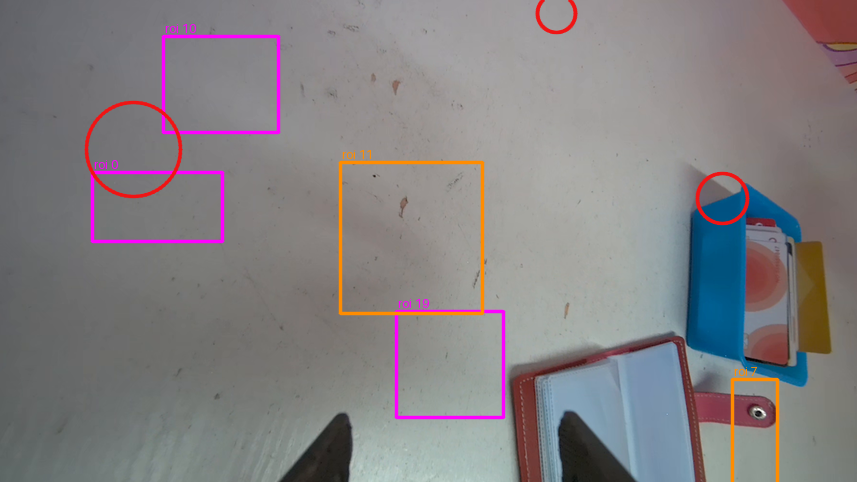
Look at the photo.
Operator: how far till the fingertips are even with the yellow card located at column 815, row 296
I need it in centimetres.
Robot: Estimated 14.9 cm.
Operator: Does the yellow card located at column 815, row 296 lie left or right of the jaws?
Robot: Hmm, right.
